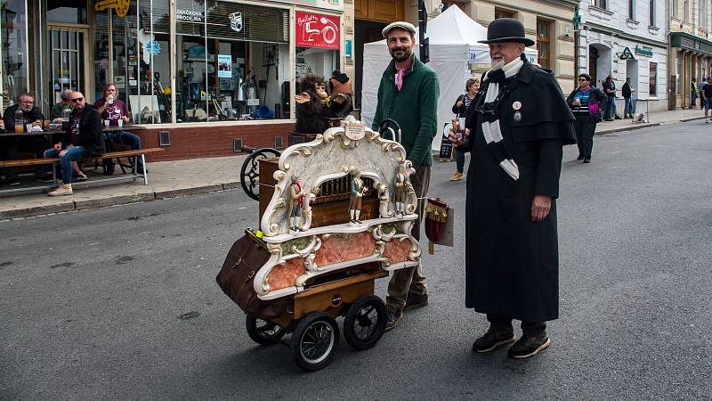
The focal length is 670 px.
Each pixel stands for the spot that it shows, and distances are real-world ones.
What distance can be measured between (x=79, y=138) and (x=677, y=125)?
23.6 meters

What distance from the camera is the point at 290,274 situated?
12.5 ft

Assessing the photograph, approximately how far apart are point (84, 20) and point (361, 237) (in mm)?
11514

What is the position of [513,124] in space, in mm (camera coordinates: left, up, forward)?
(-920, 443, 3920)

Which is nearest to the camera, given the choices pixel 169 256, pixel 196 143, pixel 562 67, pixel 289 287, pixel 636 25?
pixel 289 287

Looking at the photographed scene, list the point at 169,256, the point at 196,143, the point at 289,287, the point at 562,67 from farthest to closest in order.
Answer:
the point at 562,67
the point at 196,143
the point at 169,256
the point at 289,287

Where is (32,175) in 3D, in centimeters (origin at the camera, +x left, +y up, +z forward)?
(578, 45, 1203)

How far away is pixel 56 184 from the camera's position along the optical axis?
10414 mm

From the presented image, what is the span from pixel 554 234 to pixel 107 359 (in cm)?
283

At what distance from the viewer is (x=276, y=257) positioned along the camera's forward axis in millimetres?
3721

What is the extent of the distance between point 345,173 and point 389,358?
1.17 m

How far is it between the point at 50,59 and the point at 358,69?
937 cm

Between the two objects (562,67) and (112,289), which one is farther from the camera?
(562,67)

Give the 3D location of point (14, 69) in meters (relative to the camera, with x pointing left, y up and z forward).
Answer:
(6.23, 2.40, 12.29)

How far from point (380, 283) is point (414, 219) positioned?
1332 mm

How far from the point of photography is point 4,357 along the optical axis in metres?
4.21

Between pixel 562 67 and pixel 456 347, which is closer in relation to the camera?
pixel 456 347

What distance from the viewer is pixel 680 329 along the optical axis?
450cm

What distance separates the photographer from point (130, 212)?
369 inches

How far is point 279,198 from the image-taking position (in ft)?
12.1

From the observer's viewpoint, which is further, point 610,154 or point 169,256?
point 610,154

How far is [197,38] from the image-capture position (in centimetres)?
1454

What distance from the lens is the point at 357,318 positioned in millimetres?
4277
